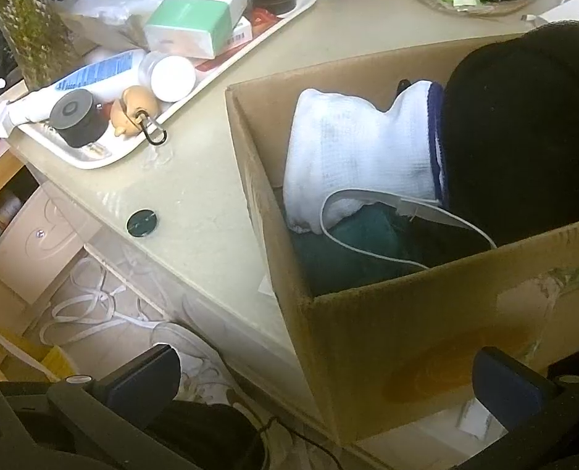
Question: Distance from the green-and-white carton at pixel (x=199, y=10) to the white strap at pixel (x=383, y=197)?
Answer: About 39.4 cm

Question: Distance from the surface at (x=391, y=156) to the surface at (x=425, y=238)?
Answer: About 4.4 cm

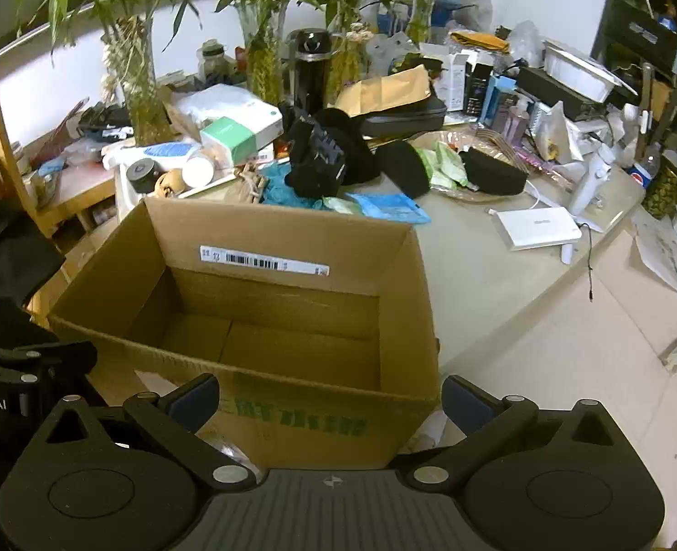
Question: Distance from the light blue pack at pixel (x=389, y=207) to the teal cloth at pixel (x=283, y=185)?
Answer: About 17.0 cm

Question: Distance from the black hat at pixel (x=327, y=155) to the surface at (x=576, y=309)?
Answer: About 109.1 cm

